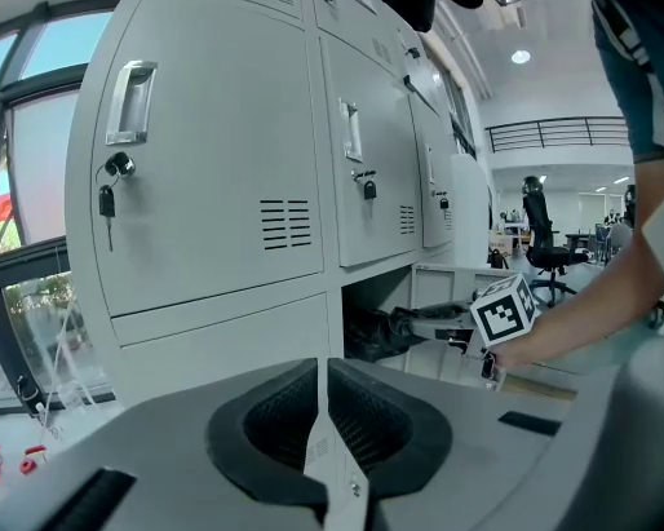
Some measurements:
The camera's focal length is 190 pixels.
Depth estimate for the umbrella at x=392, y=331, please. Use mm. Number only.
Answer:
366
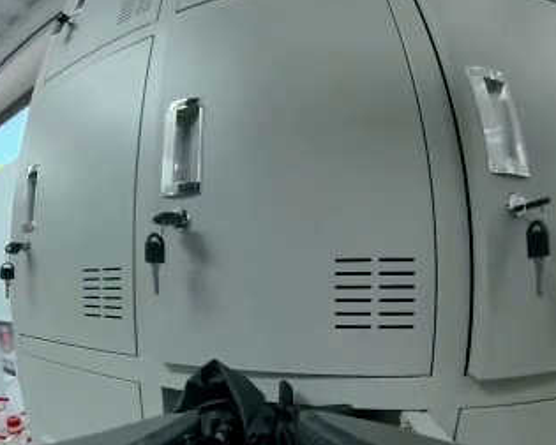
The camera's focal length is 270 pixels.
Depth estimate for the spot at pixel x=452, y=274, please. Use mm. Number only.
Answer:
216
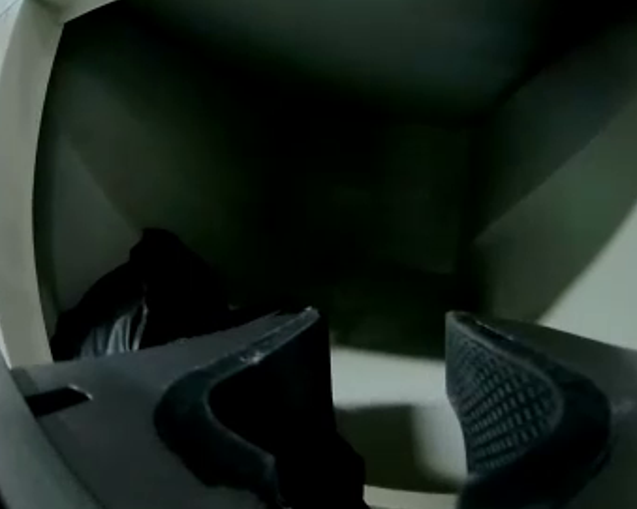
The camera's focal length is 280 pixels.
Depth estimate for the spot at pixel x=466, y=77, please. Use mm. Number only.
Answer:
187
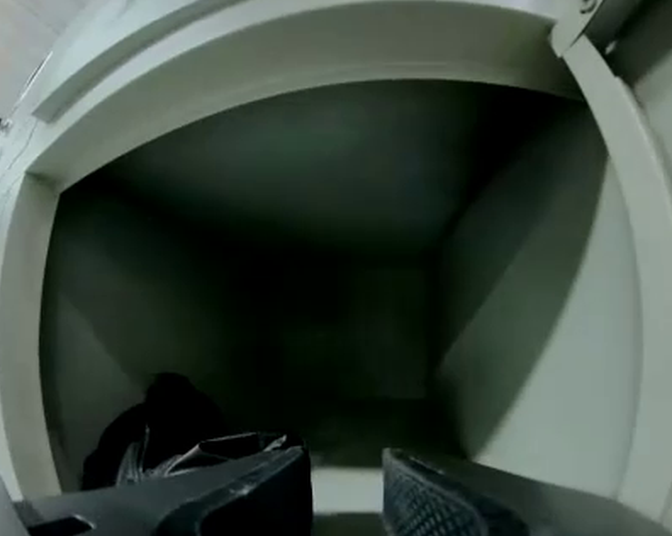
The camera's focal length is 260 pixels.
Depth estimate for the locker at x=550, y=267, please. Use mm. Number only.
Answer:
107
